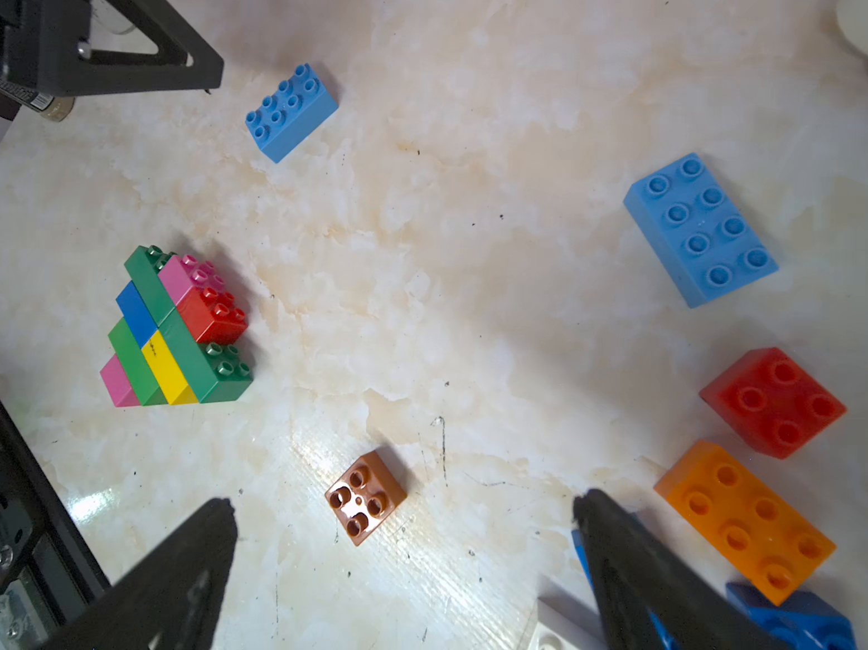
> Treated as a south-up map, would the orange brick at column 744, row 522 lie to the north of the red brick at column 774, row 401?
yes
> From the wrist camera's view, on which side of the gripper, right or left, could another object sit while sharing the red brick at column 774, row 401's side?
right
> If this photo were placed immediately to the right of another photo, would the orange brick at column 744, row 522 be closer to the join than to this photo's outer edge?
no
